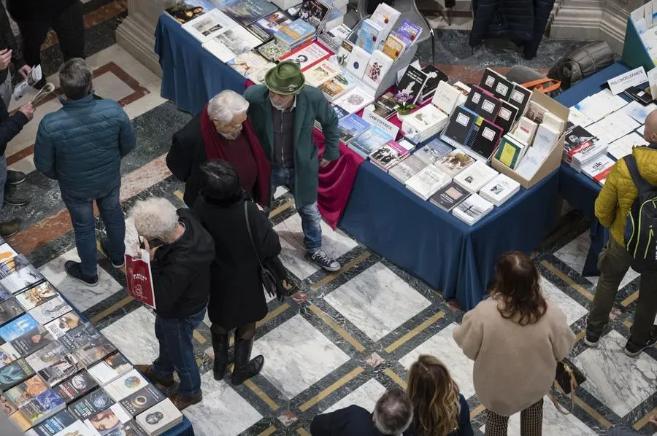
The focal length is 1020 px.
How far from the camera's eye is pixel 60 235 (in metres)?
7.26

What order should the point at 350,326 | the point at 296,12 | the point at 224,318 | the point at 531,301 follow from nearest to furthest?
the point at 531,301 → the point at 224,318 → the point at 350,326 → the point at 296,12

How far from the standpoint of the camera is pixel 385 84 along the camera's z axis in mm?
7363

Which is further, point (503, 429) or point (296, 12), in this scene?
point (296, 12)

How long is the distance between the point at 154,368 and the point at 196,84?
266 centimetres

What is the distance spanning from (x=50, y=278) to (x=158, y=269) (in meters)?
2.10

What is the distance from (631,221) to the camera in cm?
573

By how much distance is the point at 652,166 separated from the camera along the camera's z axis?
5.52 metres

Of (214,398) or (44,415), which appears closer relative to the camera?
(44,415)

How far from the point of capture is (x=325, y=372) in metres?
6.44

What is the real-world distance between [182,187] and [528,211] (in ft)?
8.40

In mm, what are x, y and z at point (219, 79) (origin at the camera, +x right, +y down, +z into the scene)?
(-819, -1038, 7660)

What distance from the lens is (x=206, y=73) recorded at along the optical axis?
25.4ft

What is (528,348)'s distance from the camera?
4.81 m

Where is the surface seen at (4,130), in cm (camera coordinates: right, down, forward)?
(-202, -55, 636)

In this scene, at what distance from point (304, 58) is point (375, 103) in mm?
723

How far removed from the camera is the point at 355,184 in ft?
22.9

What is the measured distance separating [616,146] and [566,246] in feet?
2.65

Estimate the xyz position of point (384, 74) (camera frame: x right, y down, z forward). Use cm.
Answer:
(40, -102, 725)

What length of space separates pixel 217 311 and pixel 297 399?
96 cm

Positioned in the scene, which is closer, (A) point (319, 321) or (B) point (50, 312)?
(B) point (50, 312)

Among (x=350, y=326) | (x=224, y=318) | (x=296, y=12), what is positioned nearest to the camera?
(x=224, y=318)

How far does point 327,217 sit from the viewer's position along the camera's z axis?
732 cm
